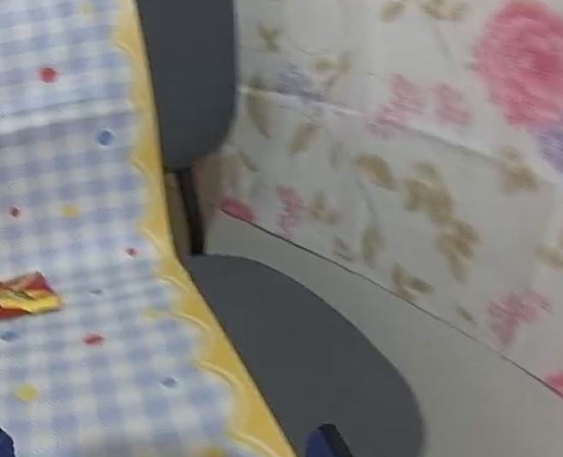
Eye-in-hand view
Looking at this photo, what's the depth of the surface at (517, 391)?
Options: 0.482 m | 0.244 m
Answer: 0.482 m
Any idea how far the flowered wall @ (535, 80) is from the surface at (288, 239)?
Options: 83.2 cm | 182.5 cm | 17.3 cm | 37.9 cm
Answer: 37.9 cm
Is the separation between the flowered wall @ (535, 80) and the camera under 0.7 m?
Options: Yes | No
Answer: Yes
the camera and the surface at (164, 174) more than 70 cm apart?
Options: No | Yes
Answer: No
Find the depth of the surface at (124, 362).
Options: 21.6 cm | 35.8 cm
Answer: 35.8 cm
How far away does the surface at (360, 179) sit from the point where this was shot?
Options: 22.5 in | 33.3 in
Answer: 22.5 in
